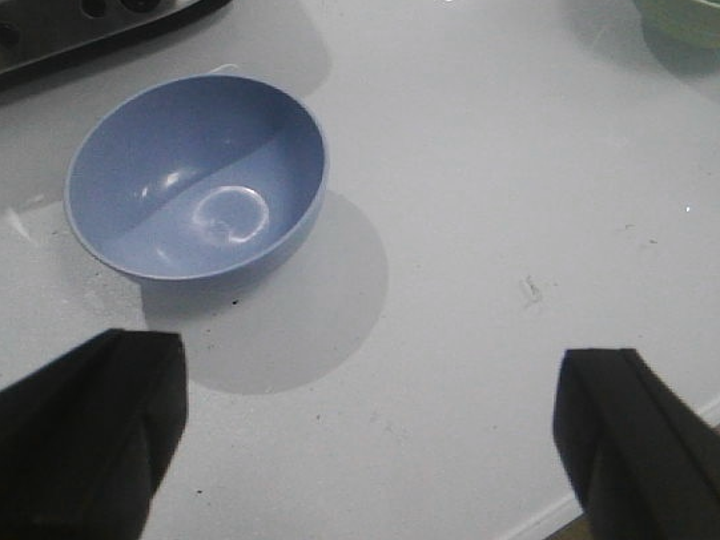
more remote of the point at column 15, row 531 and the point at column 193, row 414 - the point at column 193, row 414
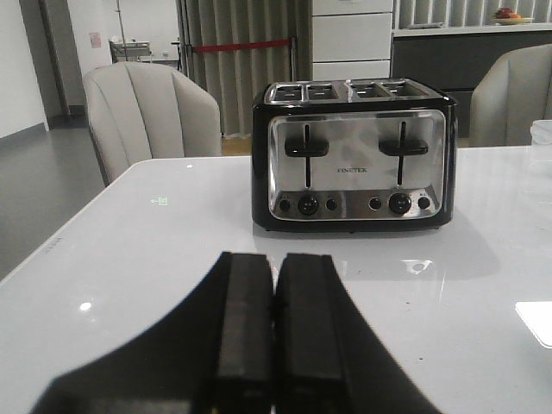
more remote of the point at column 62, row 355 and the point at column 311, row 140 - the point at column 311, row 140
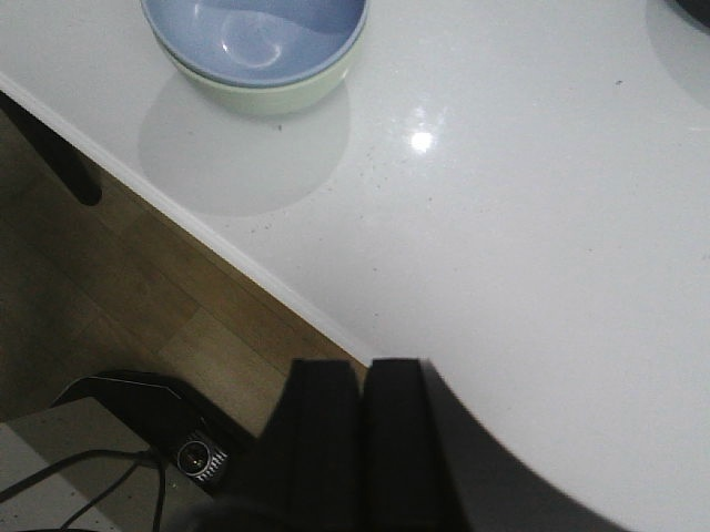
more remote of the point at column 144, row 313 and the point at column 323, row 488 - the point at column 144, row 313
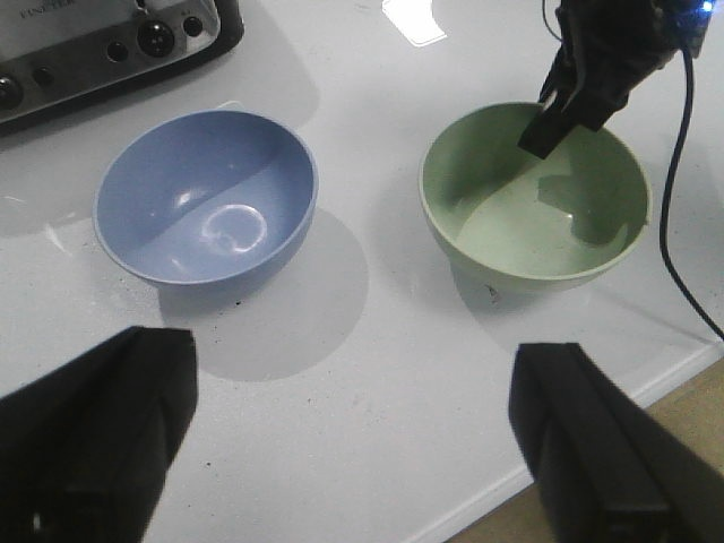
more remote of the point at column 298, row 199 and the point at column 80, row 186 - the point at column 80, row 186
